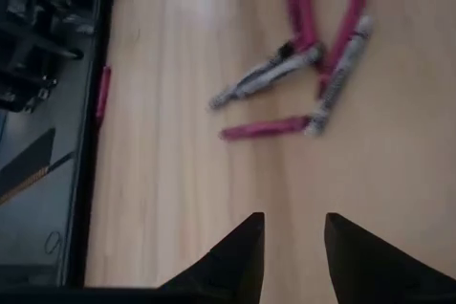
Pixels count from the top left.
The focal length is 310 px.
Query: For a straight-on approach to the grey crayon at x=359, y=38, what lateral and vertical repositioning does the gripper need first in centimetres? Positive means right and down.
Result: 4.6, -7.0
